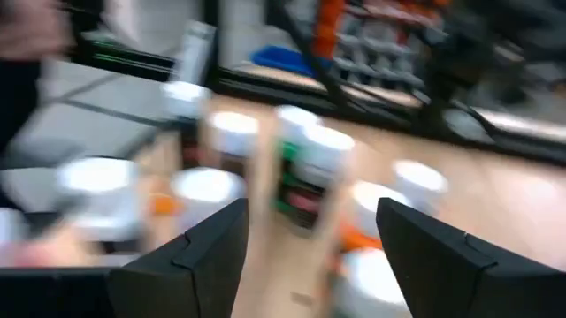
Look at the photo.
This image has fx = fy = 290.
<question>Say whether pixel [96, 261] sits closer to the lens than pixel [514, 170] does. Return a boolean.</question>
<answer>True</answer>
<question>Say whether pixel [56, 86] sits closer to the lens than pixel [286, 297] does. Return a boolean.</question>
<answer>False</answer>
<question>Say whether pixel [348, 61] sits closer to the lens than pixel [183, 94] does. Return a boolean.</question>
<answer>False</answer>
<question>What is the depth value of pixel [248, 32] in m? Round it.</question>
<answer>3.36</answer>
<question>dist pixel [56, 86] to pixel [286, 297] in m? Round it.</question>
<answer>2.66</answer>
